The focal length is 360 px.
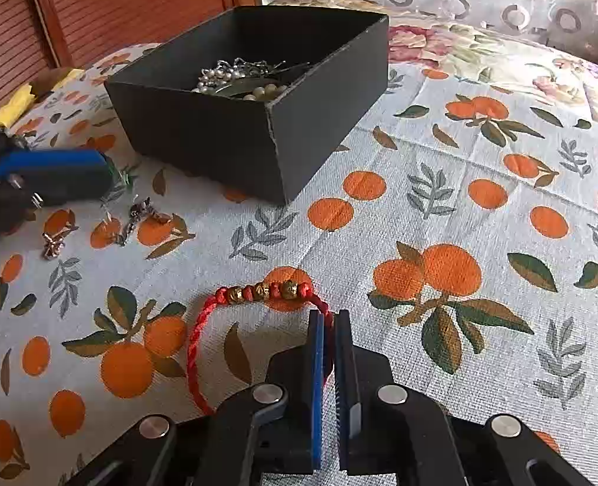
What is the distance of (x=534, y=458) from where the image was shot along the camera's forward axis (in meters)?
0.05

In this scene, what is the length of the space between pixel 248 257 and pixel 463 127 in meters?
0.15

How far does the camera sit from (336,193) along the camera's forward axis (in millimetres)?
174

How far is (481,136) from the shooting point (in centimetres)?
19.1

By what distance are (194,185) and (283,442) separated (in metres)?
0.15

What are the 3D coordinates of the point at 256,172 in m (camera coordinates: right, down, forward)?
(-0.019, -0.032, 0.161)

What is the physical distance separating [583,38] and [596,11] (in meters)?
0.18

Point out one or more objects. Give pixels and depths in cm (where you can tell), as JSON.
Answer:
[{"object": "orange-print bedspread", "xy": [507, 249], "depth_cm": 14.1}, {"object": "red cord bracelet", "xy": [236, 308]}, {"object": "charm", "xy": [51, 244], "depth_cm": 17.5}]

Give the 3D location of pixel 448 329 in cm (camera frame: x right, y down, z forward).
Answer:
(5.5, 3.2, 12.4)

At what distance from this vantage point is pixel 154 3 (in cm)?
87.7

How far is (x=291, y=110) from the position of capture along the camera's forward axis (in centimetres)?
14.0

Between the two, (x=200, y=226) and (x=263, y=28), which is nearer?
(x=200, y=226)

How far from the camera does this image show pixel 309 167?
174mm

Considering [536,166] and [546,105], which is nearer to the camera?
[536,166]

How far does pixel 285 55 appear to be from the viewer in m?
0.24

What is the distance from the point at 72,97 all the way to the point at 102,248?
0.874 feet

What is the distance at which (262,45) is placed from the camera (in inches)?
9.71

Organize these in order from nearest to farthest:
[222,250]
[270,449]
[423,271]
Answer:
[270,449] < [423,271] < [222,250]
